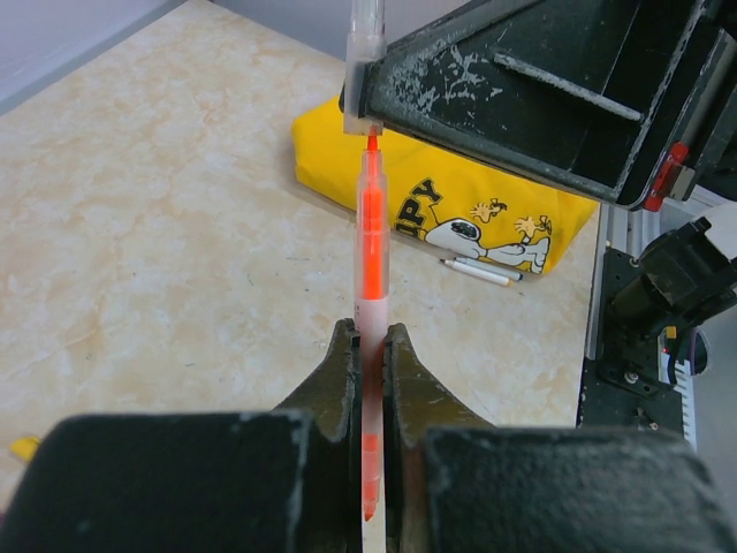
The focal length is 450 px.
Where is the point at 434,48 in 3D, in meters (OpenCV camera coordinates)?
(0.014, -0.053, 0.104)

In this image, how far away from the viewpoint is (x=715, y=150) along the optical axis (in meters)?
0.125

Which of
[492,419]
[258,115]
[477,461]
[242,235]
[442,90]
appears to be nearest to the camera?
[477,461]

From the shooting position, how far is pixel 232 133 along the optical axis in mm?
562

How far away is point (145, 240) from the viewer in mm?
453

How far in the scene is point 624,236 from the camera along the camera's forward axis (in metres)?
0.618

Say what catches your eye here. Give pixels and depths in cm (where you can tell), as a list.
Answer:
- clear pen cap (365, 47)
- yellow cloth (335, 143): 52.4 cm

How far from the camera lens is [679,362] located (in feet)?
1.704

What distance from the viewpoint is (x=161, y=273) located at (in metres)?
0.437

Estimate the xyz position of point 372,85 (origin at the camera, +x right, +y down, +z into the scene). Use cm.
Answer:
(0.0, -4.3, 10.1)

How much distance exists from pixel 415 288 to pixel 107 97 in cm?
44.3

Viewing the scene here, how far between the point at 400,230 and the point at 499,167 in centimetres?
39.7

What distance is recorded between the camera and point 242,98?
60.0 centimetres

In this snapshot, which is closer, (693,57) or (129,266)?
(693,57)

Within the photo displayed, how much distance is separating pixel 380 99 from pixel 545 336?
0.452 meters

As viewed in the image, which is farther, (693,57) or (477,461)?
(693,57)

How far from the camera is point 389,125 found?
4.26 inches

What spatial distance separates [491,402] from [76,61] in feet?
2.148
